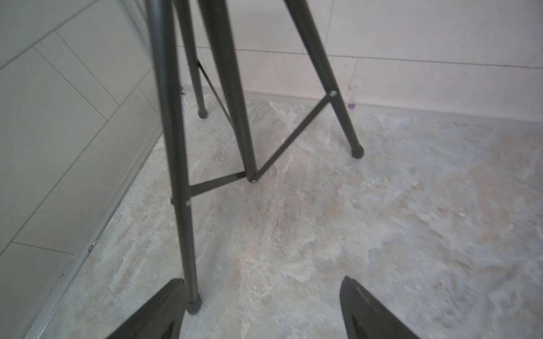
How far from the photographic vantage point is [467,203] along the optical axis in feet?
0.84

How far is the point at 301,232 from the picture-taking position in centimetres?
26.0

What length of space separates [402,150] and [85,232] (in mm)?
549

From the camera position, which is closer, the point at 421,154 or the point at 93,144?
the point at 421,154

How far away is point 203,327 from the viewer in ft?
0.72

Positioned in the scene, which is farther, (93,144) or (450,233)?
(93,144)

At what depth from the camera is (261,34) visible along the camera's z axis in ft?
1.06

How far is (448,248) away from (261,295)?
0.24m

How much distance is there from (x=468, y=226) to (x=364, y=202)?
0.13 m

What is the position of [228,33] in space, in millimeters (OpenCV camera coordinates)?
(-24, -91, 127)

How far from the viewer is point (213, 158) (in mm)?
332

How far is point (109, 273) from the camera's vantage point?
258mm

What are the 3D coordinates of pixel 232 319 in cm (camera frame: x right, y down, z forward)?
(-3.7, 15.5, 22.2)

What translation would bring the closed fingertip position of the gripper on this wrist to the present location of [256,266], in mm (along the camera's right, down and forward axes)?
(-10, 57, 150)

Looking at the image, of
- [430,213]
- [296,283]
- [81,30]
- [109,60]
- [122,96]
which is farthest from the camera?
[122,96]

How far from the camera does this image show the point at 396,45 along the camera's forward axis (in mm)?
292

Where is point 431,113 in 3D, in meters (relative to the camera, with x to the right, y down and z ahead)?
(0.293, -0.106, 0.331)

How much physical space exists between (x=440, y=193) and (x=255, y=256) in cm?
27.1

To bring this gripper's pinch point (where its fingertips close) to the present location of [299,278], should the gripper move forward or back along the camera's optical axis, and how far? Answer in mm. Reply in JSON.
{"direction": "forward", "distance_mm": 140}

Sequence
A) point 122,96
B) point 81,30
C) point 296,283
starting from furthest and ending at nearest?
1. point 122,96
2. point 81,30
3. point 296,283

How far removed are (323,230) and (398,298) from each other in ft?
0.34

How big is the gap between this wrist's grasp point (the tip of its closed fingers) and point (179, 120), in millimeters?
100

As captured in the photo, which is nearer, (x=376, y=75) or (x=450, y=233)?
(x=450, y=233)

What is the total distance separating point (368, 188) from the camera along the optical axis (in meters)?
0.28

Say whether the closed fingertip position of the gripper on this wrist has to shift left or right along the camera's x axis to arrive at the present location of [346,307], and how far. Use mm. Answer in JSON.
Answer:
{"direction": "right", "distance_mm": 37}

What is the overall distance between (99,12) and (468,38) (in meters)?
0.55

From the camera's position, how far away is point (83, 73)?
28.9cm
